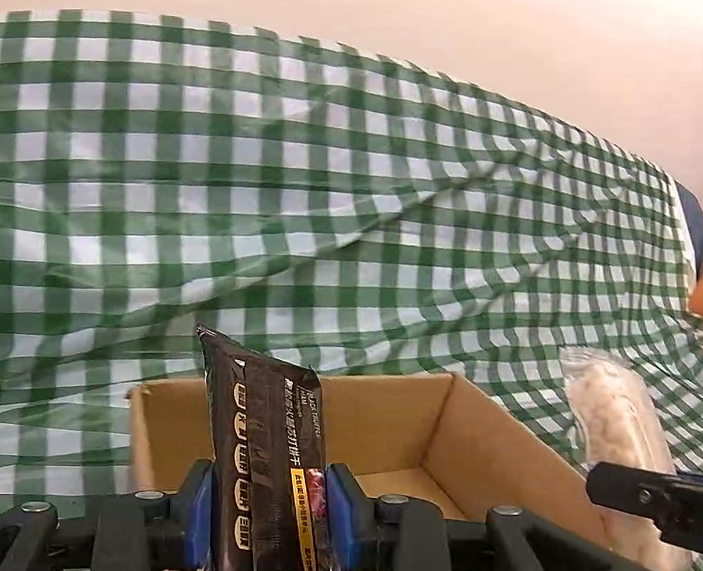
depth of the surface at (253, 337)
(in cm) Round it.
60 centimeters
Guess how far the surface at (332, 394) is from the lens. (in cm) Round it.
39 centimeters
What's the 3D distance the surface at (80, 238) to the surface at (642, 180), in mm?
1127 millimeters
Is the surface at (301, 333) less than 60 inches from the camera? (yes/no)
yes
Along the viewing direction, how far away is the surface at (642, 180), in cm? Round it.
105 centimeters
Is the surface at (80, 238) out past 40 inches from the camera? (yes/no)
no
